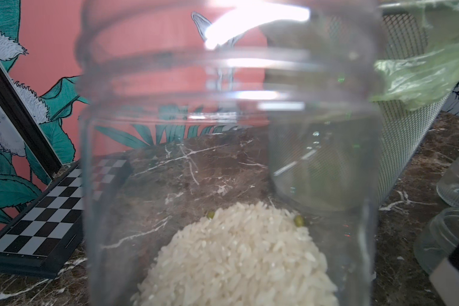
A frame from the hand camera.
[request] Say whether the off-white moldy rice is less than 0.09 m from the pincer tips.
[reply] yes
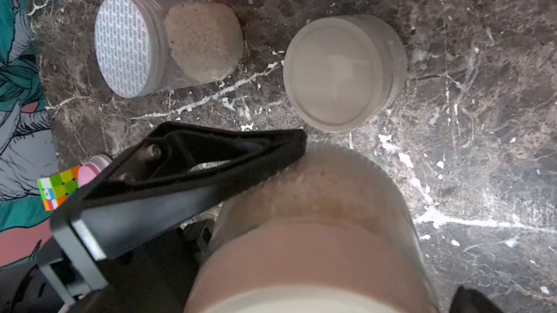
[request] Say whether the white dotted lid at pixel (121, 37) is less than 0.5 m from the pincer tips.
[reply] yes
